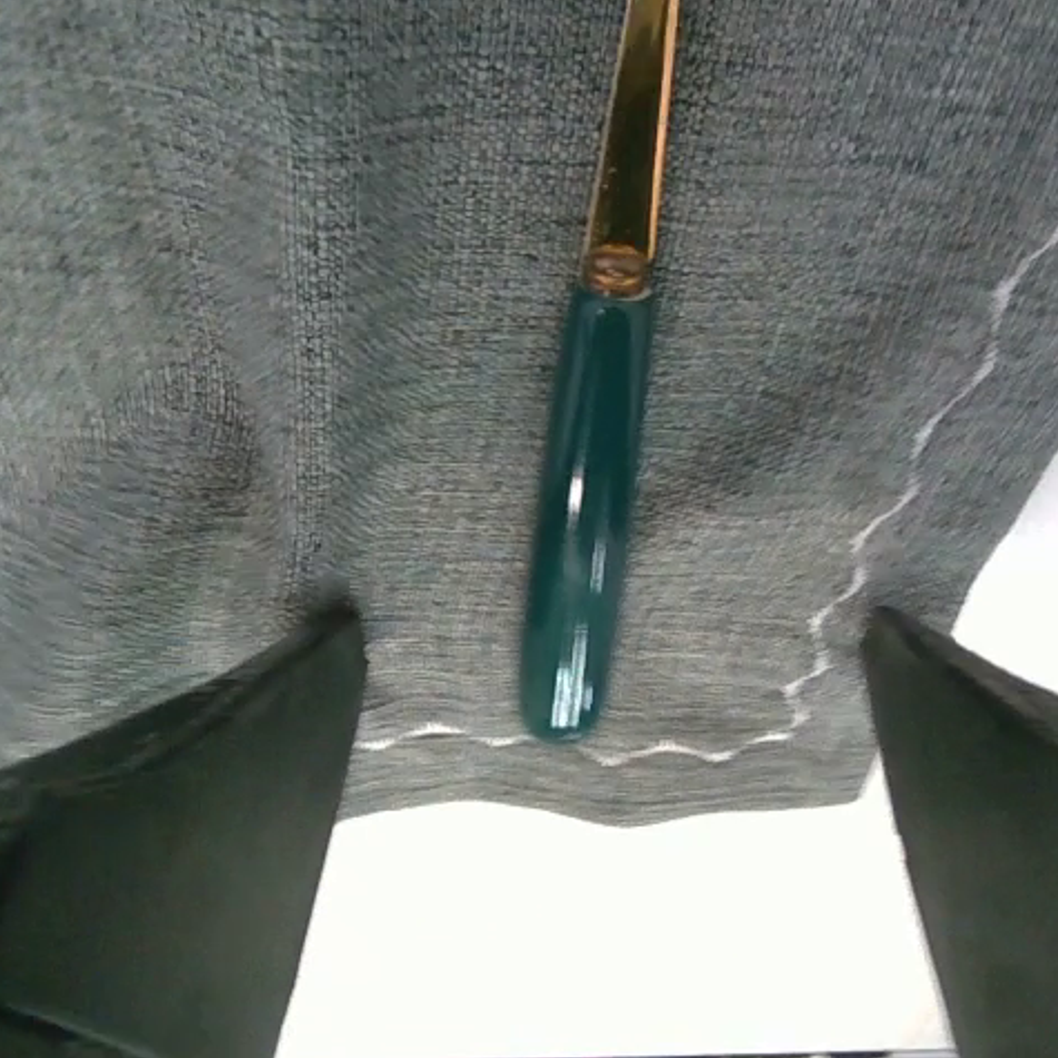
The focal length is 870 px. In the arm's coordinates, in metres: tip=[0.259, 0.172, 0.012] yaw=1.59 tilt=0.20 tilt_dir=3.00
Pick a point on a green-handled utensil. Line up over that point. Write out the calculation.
Green-handled utensil: at (584, 526)
Spot straight below the gripper: (613, 623)
Gap right in the image ~ -0.003 m
Gap up in the image ~ 0.029 m
Image right, in the arm's axes = (cos(yaw), sin(yaw)) = (cos(1.59), sin(1.59)) = (-0.019, 1.000)
Image up, in the arm's axes = (-sin(yaw), cos(yaw)) = (-1.000, -0.019)
Move = gap right * image right + gap up * image up = -0.003 * (-0.019, 1.000) + 0.029 * (-1.000, -0.019) = (-0.029, -0.004) m
Goal = tip + move = (0.259, 0.172) + (-0.029, -0.004) = (0.230, 0.168) m
Length of the move = sqrt((-0.029)**2 + (-0.004)**2) = 0.029 m
Lined up before the move (within 0.02 m)? 0.029 >= 0.02, so no
